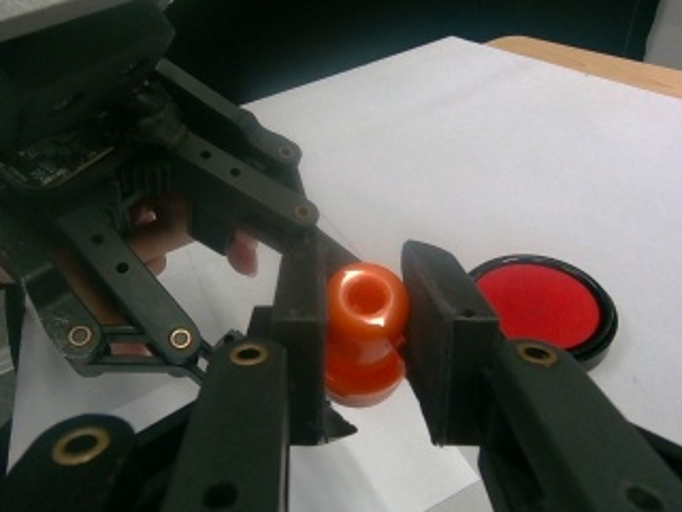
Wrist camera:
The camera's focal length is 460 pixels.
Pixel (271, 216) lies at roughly 135 mm from the camera.
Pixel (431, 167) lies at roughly 347 mm from the camera.
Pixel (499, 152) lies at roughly 349 mm from the camera.
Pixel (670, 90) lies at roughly 424 mm from the camera.
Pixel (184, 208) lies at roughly 162 mm from the camera.
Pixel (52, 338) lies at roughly 101 mm from the camera.
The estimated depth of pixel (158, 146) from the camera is 126 mm.
